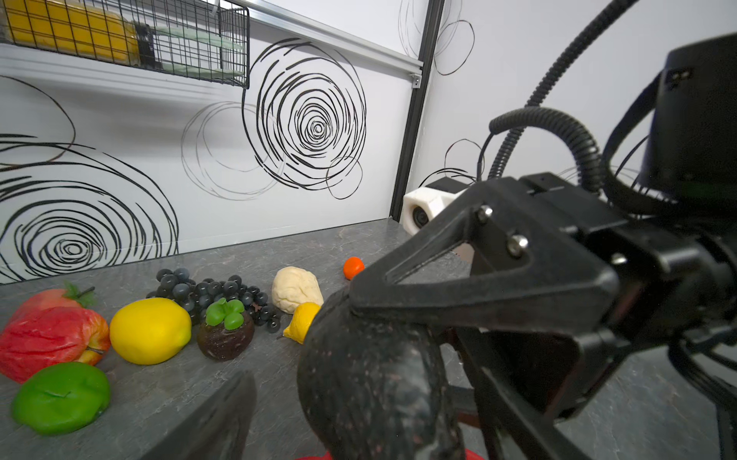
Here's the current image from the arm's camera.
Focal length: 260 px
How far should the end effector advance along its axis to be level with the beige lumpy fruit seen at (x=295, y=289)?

~25 cm

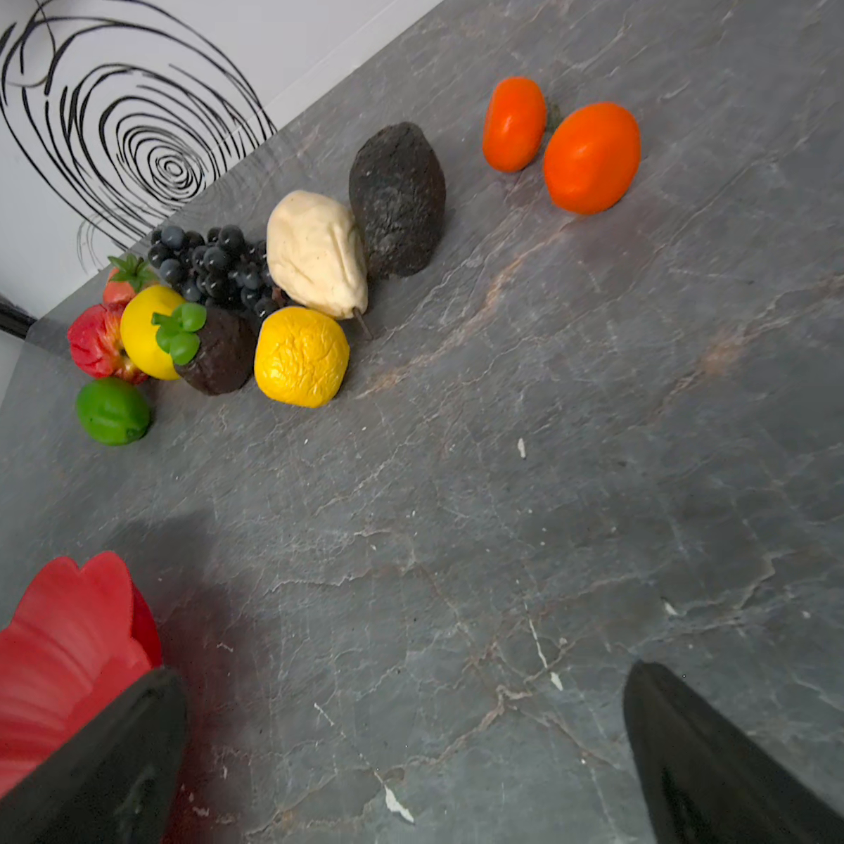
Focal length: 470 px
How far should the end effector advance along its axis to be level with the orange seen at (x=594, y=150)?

~17 cm

